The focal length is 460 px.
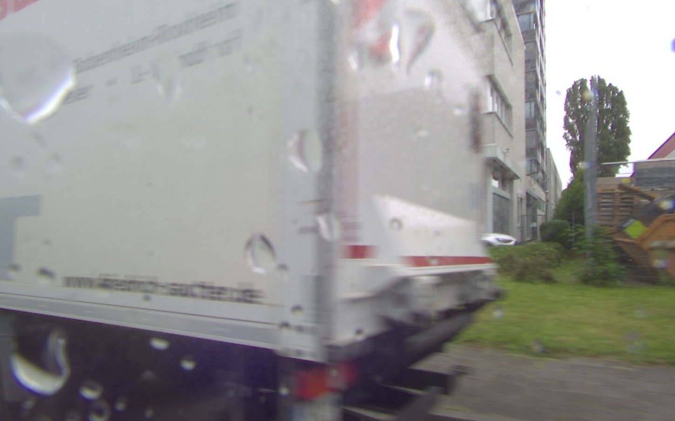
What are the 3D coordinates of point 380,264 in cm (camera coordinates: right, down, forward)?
(17, 21, 185)

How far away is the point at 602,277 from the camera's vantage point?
9.61 metres

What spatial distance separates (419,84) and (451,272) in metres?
0.92

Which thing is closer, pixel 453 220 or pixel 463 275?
pixel 463 275

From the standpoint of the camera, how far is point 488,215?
3833 mm

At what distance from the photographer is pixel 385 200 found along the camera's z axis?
195 centimetres

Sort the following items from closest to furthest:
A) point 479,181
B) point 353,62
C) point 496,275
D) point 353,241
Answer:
point 353,62, point 353,241, point 496,275, point 479,181

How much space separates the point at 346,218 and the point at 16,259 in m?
2.28

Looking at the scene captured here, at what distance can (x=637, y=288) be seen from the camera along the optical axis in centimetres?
932

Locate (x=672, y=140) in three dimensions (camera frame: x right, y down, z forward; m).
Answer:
(29.07, -5.78, 42.73)

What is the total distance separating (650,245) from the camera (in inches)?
386

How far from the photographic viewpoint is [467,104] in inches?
130

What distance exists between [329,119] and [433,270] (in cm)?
83

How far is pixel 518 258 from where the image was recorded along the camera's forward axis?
12.0m

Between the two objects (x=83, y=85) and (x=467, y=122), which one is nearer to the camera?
(x=83, y=85)

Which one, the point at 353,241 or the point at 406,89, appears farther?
the point at 406,89

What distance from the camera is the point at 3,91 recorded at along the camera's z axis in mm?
2849

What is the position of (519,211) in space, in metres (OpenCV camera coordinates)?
(10.89, 0.07, 28.54)

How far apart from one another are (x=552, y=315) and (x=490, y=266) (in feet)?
14.6

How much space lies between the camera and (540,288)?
9672 mm

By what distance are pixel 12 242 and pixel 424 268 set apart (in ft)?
8.07

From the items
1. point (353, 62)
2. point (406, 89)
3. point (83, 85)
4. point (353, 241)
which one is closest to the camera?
point (353, 62)

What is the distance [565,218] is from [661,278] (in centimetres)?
1414
